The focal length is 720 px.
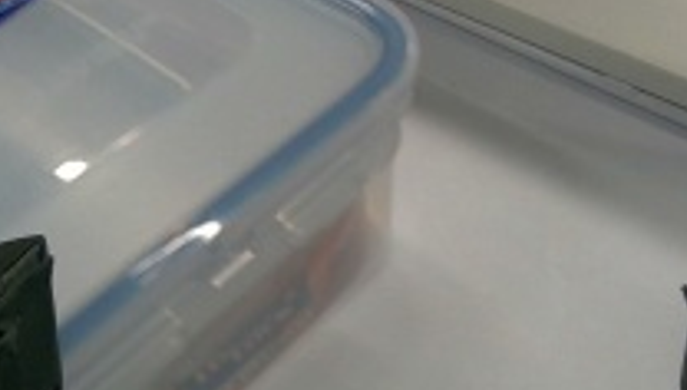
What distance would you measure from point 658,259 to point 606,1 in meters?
0.08

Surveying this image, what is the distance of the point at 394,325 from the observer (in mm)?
177

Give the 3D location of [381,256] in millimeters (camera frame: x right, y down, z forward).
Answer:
(10, 16, 190)

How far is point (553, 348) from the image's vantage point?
0.17 m

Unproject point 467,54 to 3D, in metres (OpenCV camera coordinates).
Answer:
(0.039, -0.045, 0.235)

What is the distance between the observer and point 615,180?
0.654ft

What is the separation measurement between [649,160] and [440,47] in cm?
7.4

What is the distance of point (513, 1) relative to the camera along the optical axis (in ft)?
0.74

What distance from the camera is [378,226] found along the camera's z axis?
19.6 centimetres

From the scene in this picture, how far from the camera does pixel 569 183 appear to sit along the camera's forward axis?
20.0 cm

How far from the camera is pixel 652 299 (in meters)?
0.18

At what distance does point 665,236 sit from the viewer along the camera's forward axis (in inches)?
7.38

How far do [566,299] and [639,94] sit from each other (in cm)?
7.0

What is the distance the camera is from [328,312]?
0.18m

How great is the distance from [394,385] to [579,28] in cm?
11.9

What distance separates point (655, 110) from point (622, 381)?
0.08 metres

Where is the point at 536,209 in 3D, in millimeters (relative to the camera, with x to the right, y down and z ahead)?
(52, 4, 195)
